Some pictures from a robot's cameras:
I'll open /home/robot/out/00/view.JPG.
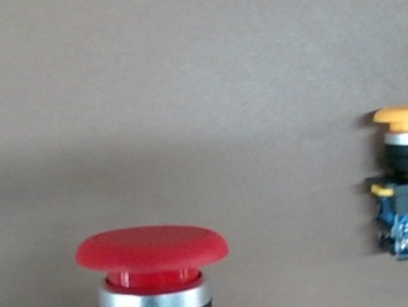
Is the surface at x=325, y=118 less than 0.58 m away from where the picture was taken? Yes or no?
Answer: Yes.
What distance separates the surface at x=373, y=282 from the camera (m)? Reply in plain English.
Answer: The surface at x=373, y=282 appears at a camera distance of 0.296 m.
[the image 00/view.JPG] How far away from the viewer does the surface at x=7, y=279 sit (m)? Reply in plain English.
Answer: The surface at x=7, y=279 lies at roughly 0.289 m from the camera.
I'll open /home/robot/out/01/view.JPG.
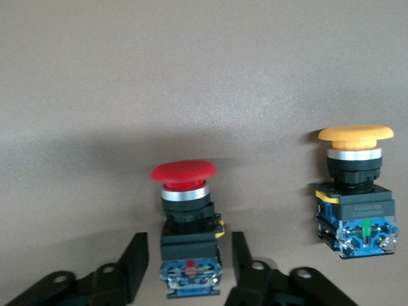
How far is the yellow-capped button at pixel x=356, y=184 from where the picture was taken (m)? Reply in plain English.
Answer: The yellow-capped button at pixel x=356, y=184 has a depth from the camera of 0.144 m.
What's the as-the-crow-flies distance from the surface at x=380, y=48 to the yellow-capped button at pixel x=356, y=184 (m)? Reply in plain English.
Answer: The segment joining the surface at x=380, y=48 and the yellow-capped button at pixel x=356, y=184 has a length of 0.095 m.
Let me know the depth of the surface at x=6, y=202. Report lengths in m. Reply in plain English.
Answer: From the viewpoint of this photo, the surface at x=6, y=202 is 0.163 m away.
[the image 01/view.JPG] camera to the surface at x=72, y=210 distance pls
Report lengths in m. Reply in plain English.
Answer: From where the picture was taken, the surface at x=72, y=210 is about 0.165 m away.
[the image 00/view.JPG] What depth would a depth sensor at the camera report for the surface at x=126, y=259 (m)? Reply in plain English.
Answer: The camera's distance to the surface at x=126, y=259 comes out to 0.124 m.
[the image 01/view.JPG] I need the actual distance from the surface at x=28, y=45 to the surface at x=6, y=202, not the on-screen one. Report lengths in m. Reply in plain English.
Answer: In the real scene, the surface at x=28, y=45 and the surface at x=6, y=202 are separated by 0.104 m, point to point.
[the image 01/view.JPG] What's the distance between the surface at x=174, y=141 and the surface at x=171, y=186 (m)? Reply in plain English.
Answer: The surface at x=174, y=141 and the surface at x=171, y=186 sit about 0.034 m from each other.
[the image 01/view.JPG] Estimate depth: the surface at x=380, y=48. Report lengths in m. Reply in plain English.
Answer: The surface at x=380, y=48 sits 0.163 m from the camera.
